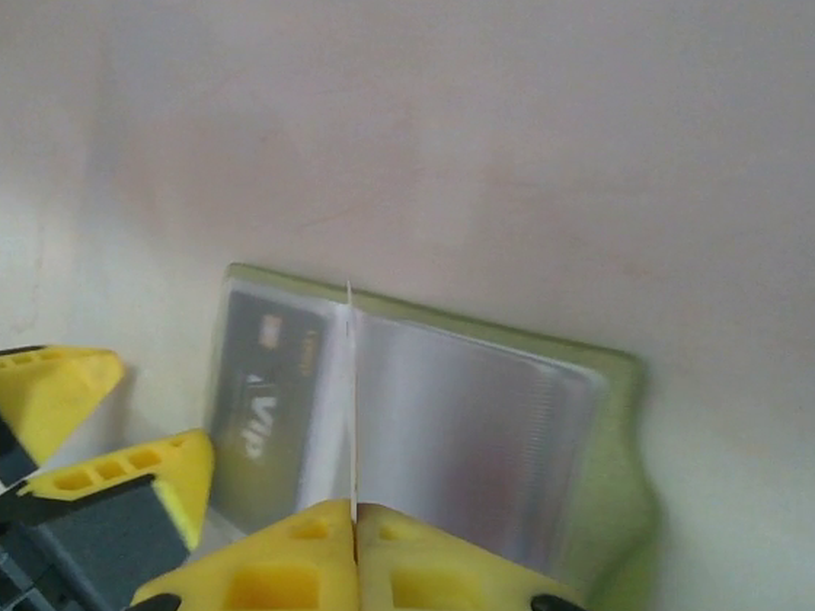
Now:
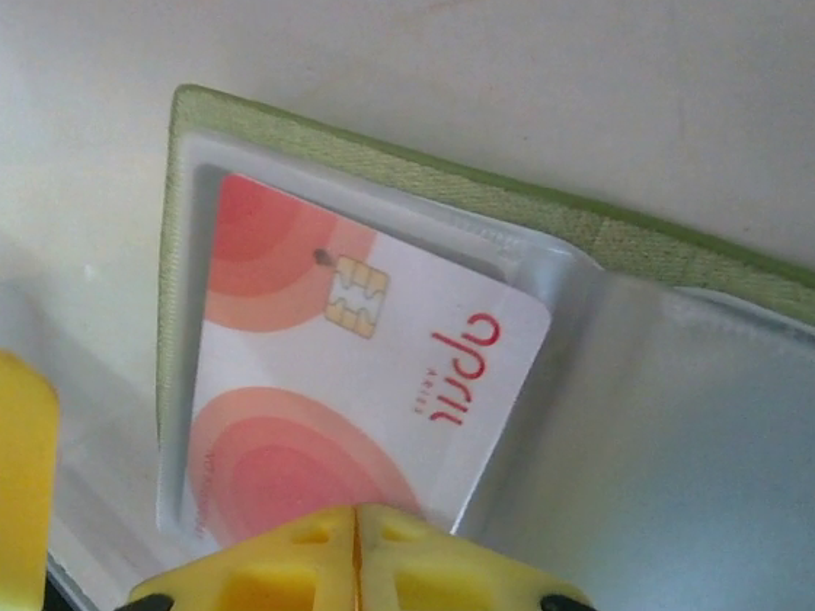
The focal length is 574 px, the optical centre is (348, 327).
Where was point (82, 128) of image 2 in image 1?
[157, 293]
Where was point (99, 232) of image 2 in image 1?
[157, 349]
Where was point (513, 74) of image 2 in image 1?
[331, 249]
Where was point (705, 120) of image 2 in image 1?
[387, 259]
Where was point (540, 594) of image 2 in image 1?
on the gripper
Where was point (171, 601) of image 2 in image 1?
on the gripper
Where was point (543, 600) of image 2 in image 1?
on the gripper
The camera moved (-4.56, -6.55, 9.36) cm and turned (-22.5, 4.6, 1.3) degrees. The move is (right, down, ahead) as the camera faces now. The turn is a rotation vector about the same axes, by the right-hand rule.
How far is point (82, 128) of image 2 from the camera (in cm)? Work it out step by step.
Same point in image 1: (157, 293)
Lens distortion: small
With the camera's turn undone = (157, 293) rotated by (22.5, -4.6, -1.3) degrees = (76, 49)
Disparity in y = 49 − 128 = -79 px
Pixels from centre = 49 − 327 = -278 px
Depth = (focal length × move down − pixels from centre × move ahead) / disparity = (574 × (-6.55) − (-278) × 9.36) / (-79) = (-3759.7 − (-2602.08)) / (-79) = -1157.62 / (-79) = 14.7 cm
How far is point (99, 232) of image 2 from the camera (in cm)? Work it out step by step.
Same point in image 1: (157, 349)
Lens distortion: small
With the camera's turn undone = (157, 349) rotated by (22.5, -4.6, -1.3) degrees = (87, 117)
Disparity in y = 117 − 232 = -115 px
Pixels from centre = 117 − 327 = -210 px
Depth = (focal length × move down − pixels from centre × move ahead) / disparity = (574 × (-6.55) − (-210) × 9.36) / (-115) = (-3759.7 − (-1965.6)) / (-115) = -1794.1 / (-115) = 15.6 cm
